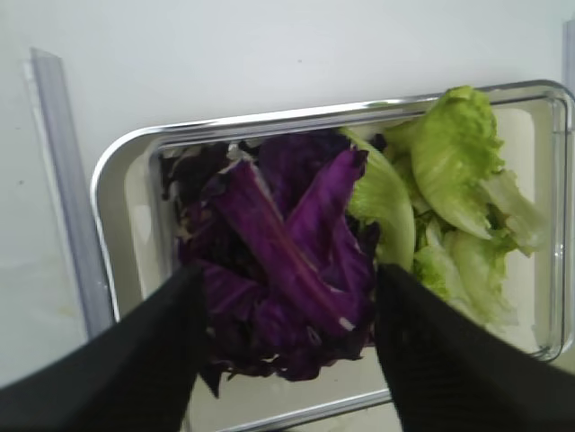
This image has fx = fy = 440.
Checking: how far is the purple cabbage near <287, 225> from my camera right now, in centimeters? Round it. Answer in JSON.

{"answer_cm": 20}

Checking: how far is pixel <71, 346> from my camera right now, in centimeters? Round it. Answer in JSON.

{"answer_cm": 22}

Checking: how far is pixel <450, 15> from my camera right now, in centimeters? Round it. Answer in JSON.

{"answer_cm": 24}

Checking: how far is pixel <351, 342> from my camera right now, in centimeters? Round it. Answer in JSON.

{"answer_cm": 22}

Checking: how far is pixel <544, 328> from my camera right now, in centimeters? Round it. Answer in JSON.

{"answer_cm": 28}

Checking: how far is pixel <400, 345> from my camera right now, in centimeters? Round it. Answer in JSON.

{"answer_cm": 10}

